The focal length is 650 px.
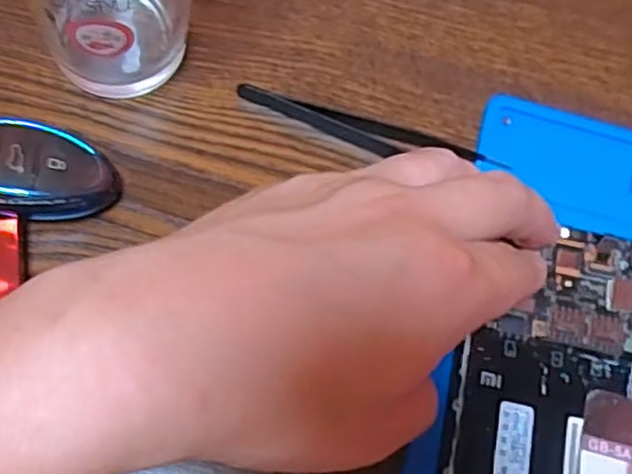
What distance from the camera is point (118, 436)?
0.144 m

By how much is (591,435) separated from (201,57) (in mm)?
218

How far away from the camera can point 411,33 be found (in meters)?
0.314

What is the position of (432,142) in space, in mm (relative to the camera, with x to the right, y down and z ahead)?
(46, -38, 293)

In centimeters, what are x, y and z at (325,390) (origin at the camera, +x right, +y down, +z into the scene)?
(0.2, 4.0, 16.6)

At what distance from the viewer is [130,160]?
264 mm

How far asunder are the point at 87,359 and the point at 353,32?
0.697 ft

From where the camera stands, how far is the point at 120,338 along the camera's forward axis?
0.483 ft

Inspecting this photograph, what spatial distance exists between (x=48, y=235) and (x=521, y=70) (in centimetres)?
21.6

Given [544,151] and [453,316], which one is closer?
[453,316]

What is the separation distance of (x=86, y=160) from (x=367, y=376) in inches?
5.56

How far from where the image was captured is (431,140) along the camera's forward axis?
0.961 feet

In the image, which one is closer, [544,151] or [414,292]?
[414,292]

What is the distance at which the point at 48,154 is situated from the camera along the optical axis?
0.237 metres

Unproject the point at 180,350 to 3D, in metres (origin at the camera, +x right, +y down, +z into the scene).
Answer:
(-0.032, 0.027, 0.150)

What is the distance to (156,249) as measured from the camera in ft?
0.582

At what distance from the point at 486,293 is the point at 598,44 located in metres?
0.180

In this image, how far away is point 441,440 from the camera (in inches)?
9.52

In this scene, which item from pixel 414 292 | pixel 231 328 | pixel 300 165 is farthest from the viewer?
pixel 300 165

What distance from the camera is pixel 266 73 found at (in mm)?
292

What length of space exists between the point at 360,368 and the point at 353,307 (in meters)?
0.016

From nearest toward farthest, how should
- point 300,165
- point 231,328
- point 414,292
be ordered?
point 231,328 → point 414,292 → point 300,165

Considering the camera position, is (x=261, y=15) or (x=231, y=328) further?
(x=261, y=15)
